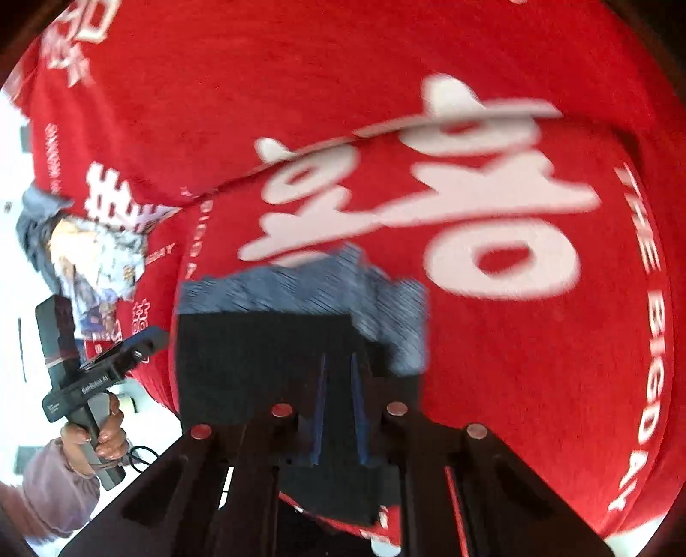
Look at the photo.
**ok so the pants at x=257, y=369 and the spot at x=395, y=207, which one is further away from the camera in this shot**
The spot at x=395, y=207 is further away.

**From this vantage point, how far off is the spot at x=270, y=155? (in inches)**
About 9.9 inches from the camera.

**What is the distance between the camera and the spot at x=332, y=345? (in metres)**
0.155 metres from the camera.

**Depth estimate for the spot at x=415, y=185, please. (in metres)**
I'd estimate 0.209 metres.

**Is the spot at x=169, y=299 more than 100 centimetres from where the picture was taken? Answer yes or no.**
no

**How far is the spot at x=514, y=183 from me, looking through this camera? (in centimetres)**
That's 16.2 centimetres.

